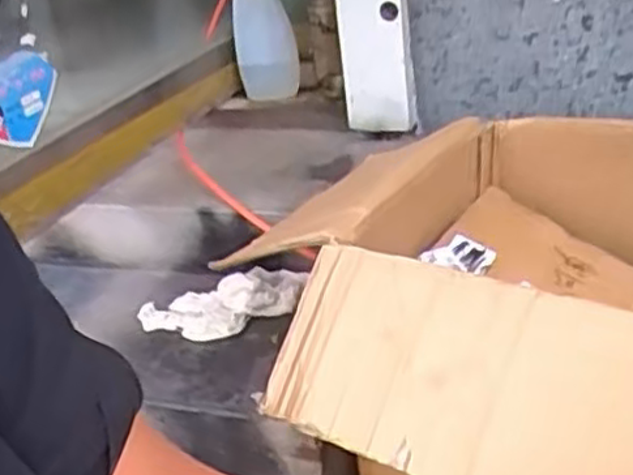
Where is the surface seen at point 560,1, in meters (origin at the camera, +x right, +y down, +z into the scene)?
(0.297, -0.287, 1.073)

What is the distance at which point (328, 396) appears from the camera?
74.1cm

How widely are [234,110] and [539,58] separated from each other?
1.538 feet

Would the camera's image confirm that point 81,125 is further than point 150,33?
No

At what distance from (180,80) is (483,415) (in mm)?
736

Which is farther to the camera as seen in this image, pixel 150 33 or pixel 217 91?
pixel 150 33

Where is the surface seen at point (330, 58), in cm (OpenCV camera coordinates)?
(2.0, -25.5, 123.5)

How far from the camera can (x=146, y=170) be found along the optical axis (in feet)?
3.881

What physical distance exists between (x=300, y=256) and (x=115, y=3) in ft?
2.086

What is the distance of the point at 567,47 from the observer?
109.8 centimetres

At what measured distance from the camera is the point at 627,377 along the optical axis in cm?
63.4

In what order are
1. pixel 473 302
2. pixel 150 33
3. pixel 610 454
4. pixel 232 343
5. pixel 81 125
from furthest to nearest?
pixel 150 33
pixel 81 125
pixel 232 343
pixel 473 302
pixel 610 454

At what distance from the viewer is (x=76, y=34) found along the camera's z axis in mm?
1414

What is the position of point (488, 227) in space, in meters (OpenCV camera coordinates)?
(0.203, -0.011, 1.024)

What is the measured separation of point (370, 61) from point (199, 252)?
34.2 cm

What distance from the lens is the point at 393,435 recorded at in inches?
27.74

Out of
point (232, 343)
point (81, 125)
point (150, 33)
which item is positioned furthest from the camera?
point (150, 33)

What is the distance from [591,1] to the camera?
1.059 m

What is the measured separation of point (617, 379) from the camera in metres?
0.637

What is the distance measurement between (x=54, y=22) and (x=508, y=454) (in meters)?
1.078

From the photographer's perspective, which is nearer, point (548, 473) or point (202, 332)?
point (548, 473)

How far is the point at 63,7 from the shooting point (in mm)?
1403

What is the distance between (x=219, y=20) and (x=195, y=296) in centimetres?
49.4
